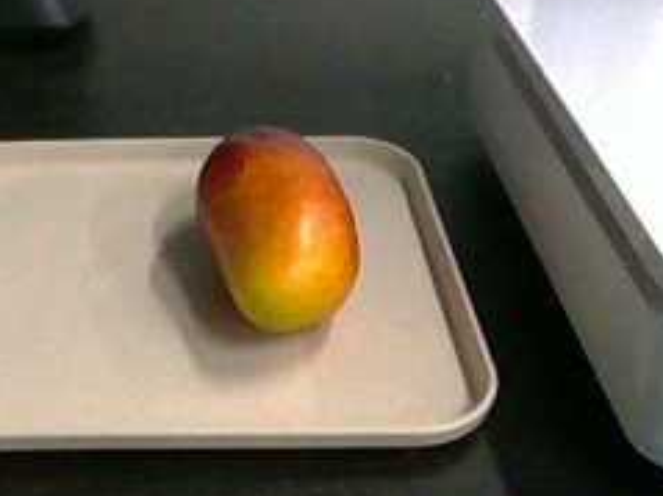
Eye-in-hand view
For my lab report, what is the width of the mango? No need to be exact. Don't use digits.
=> Six centimetres.
